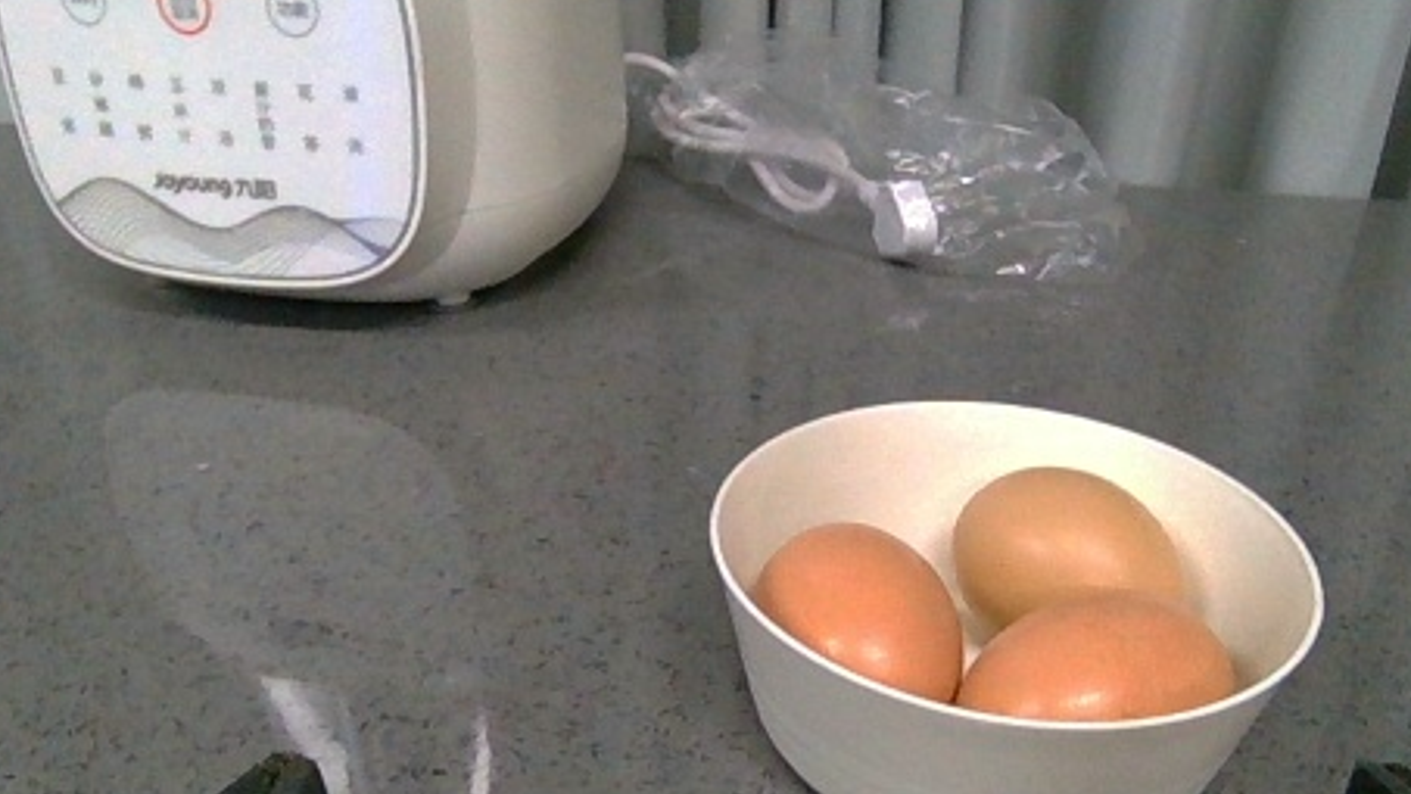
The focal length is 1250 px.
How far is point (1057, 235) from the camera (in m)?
0.513
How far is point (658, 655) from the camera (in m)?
0.290
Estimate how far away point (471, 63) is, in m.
0.406
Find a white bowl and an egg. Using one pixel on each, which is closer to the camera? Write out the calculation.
White bowl: at (951, 779), depth ≈ 21.5 cm
Egg: at (842, 586), depth ≈ 24.3 cm
Depths: 21.5 < 24.3
Closer: white bowl
